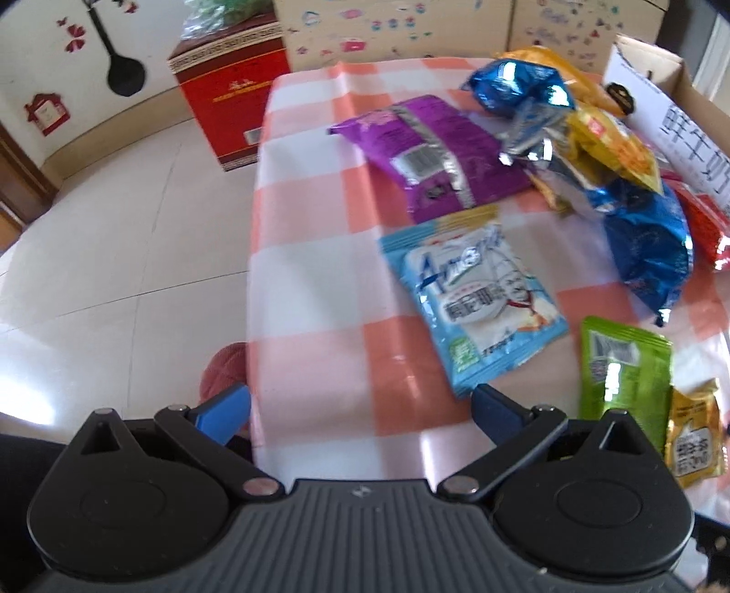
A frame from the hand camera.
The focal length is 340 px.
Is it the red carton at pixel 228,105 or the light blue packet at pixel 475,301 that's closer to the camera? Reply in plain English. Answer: The light blue packet, by the look of it.
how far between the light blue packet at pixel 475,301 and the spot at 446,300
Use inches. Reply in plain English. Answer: My estimate is 0.6 in.
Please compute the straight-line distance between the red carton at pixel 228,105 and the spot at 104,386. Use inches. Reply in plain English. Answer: ~21.9 in
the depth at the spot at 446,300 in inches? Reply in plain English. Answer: Its depth is about 6.1 in.
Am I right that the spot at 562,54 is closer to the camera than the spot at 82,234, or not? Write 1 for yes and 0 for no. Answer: 1
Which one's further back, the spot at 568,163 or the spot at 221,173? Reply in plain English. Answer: The spot at 221,173, it's more distant.
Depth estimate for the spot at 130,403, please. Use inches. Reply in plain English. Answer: Looks like 18.0 in.
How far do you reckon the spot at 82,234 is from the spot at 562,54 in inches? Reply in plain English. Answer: ~42.0 in
